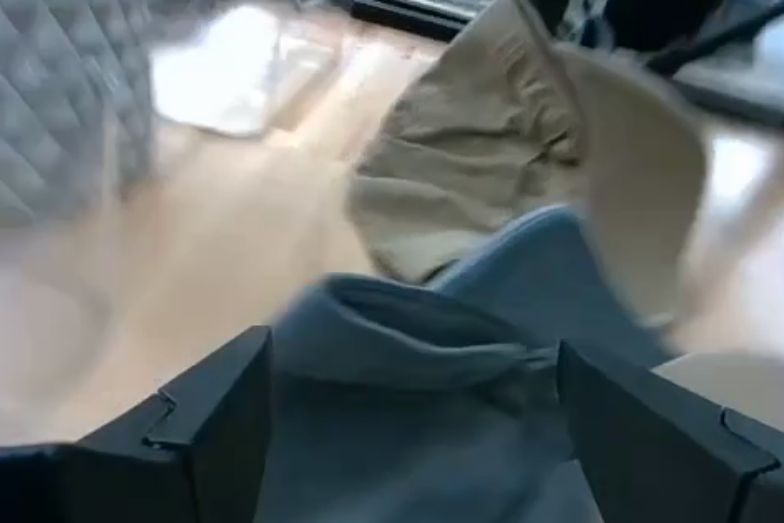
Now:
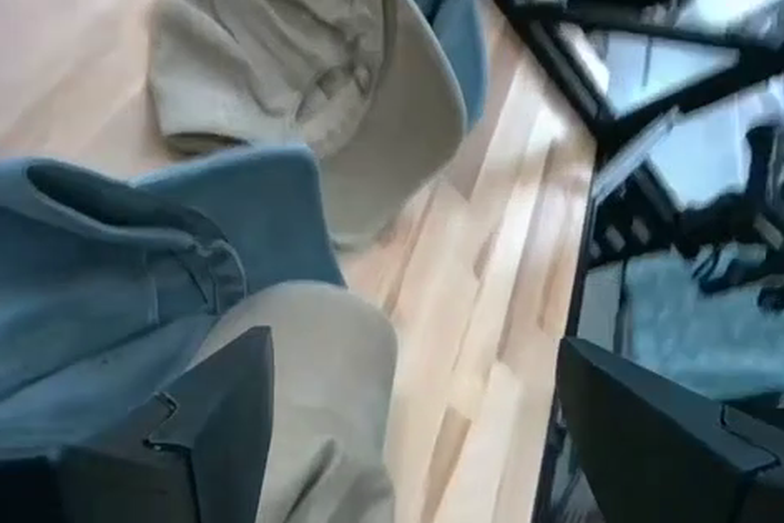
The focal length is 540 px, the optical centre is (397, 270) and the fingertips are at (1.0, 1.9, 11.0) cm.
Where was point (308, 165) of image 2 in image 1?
[576, 228]
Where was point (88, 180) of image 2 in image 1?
[387, 291]
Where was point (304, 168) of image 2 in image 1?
[574, 233]
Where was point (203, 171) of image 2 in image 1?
[486, 258]
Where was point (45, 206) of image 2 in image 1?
[358, 332]
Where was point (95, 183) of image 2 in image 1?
[394, 294]
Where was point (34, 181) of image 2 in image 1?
[340, 299]
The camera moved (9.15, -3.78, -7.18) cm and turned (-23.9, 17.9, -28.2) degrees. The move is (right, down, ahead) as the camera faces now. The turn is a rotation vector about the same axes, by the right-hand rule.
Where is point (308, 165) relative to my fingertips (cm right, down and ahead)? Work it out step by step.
Same point in image 1: (576, 228)
Lens distortion: small
Without the rotation = (576, 228) rotated by (23.9, -17.9, 28.2) degrees = (469, 54)
Disparity in x = 469 - 308 = 161 px
Pixels from centre = 469 - 397 = 72 px
Depth = (focal length · move right - pixels from centre · move ahead) / disparity = (540 · 9.15 - 72 · (-7.18)) / 161 = (4941 - (-516.96)) / 161 = 5457.96 / 161 = 33.9 cm
Right of the camera = (x - centre x) · depth / focal length = (308 - 397) · 33.9 / 540 = -5.6 cm
Down from the camera = (y - centre y) · depth / focal length = (165 - 270) · 33.9 / 540 = -6.6 cm
Offset = (right, down, depth) - fingertips = (-5.6, -6.6, 33.9) - (1.0, 1.9, 11.0) = (-6.6, -8.5, 22.9) cm
Between the fingers? no
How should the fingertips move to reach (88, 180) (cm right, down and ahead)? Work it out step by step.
Same point in image 1: (387, 291)
Lens distortion: small
Without the rotation = (387, 291) rotated by (23.9, -17.9, 28.2) degrees = (259, 3)
Disparity in y = 3 - 180 = -177 px
Pixels from centre = 3 - 270 = -267 px
Depth = (focal length · move down - pixels from centre · move ahead) / disparity = (540 · (-3.78) - (-267) · (-7.18)) / (-177) = (-2041.2 - 1917.06) / (-177) = -3958.26 / (-177) = 22.4 cm
Right of the camera = (x - centre x) · depth / focal length = (88 - 397) · 22.4 / 540 = -12.8 cm
Down from the camera = (y - centre y) · depth / focal length = (180 - 270) · 22.4 / 540 = -3.7 cm
Offset = (right, down, depth) - fingertips = (-12.8, -3.7, 22.4) - (1.0, 1.9, 11.0) = (-13.8, -5.6, 11.4) cm
Between the fingers? no
